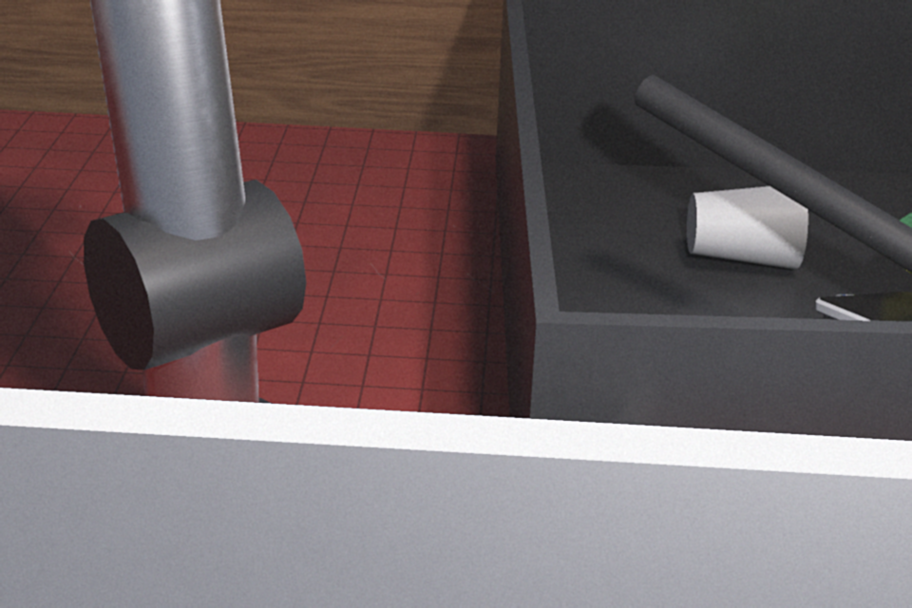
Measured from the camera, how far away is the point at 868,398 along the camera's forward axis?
773 millimetres

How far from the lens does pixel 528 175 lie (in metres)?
0.91

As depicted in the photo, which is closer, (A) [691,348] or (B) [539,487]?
(B) [539,487]

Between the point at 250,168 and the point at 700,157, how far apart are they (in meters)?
0.41

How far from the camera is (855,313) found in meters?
0.93

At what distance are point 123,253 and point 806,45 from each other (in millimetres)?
726

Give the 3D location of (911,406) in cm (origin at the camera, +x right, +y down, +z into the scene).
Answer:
(23.8, 5.3, 77.5)

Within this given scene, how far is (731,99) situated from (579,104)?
135mm

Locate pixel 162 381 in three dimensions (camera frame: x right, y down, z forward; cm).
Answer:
(-16.6, 4.4, 83.8)

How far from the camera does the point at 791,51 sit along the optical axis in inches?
50.99

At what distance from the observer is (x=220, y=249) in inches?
31.53

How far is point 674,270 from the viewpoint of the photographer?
116.9 centimetres

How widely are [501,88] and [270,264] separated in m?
0.51

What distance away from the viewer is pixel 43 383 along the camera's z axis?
1.00 m

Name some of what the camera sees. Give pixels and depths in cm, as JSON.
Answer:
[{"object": "cup", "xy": [748, 226], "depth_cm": 113.9}]

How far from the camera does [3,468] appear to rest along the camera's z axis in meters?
0.47

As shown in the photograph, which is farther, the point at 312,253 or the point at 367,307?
the point at 312,253

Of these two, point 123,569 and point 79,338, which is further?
point 79,338
